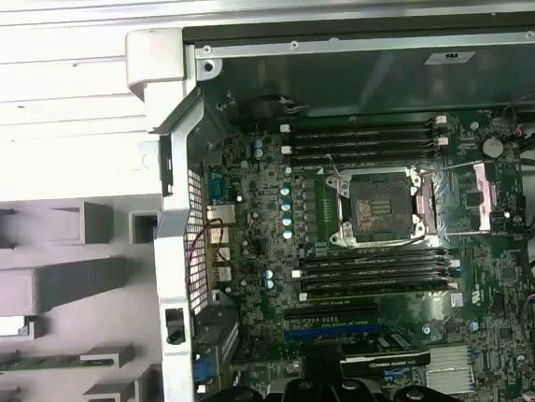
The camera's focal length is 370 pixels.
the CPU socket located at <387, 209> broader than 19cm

no

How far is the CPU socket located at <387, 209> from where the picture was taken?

about 35.6cm

